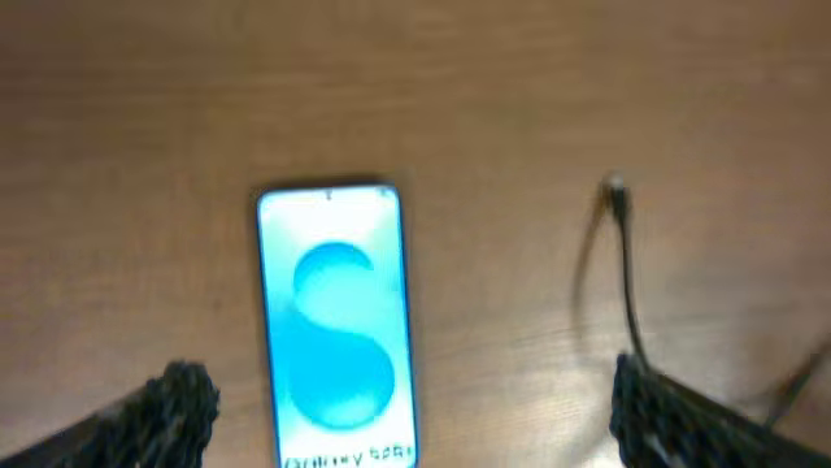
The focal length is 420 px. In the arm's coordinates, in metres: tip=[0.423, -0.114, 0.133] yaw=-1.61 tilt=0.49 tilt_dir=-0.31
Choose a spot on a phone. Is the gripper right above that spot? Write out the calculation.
Phone: pixel (338, 324)
Spot straight below the gripper: (378, 301)
Error right in the image ≈ -0.022 m
Error up in the image ≈ -0.012 m
Image right, in the arm's axes = (cos(yaw), sin(yaw)) = (cos(-1.61), sin(-1.61)) = (-0.039, -0.999)
Image up, in the arm's axes = (-sin(yaw), cos(yaw)) = (0.999, -0.039)
Move = error right × image right + error up × image up = -0.022 × (-0.039, -0.999) + (-0.012) × (0.999, -0.039) = (-0.011, 0.022) m
Goal = tip + move = (0.423, -0.114) + (-0.011, 0.022) = (0.412, -0.092) m
Length of the move = √((-0.011)² + 0.022²) = 0.025 m
Lined up (within 0.02 m)? 0.025 ≥ 0.02, so no
